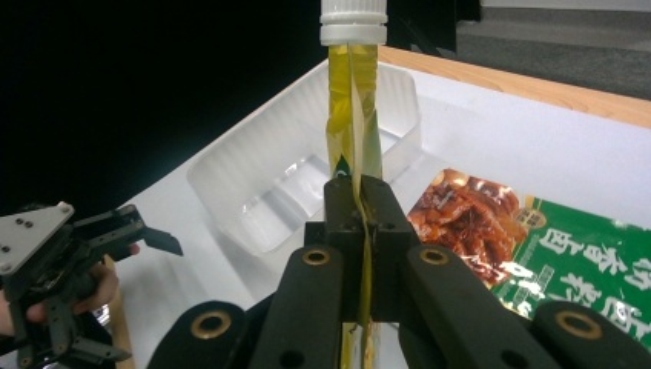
Q1. I want to know how far the surface at <637, 106> is from the surface at <246, 177>. In centimeters, please.
A1. 43.4 centimeters

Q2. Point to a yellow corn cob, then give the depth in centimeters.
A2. I can't tell, because I don't see any yellow corn cob.

Q3. How distant is the surface at <525, 254> from the surface at <303, 151> (centimeters)?
A3. 27.6 centimeters

